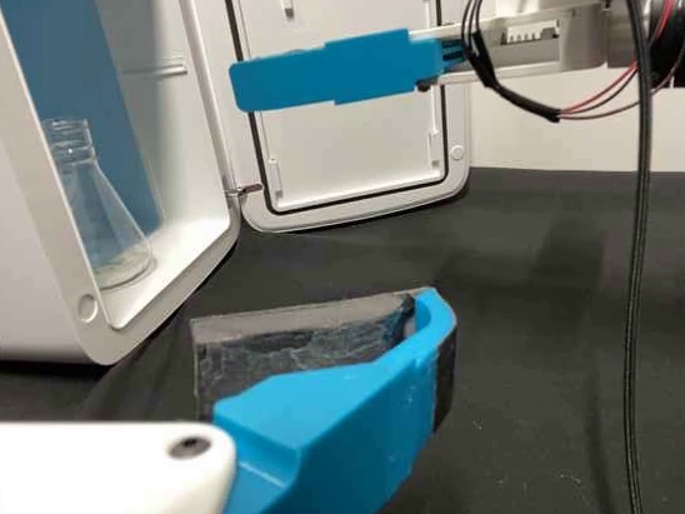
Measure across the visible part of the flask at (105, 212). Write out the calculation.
Physical size ≈ 13.9 cm
Opposite edges: (73, 119), (128, 280)
Apparent size = √((128 − 73)² + (280 − 119)²) = 170 px
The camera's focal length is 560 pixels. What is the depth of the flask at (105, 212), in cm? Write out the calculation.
Distance from the camera = focal length × physical size ÷ apparent size = 560 × 13.9 ÷ 170 = 45.8 cm
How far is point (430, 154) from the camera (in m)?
0.640
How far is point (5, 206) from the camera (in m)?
0.350
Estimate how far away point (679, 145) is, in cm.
65.6
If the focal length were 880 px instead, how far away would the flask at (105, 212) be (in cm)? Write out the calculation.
Distance from the camera = focal length × physical size ÷ apparent size = 880 × 13.9 ÷ 170 = 72.0 cm
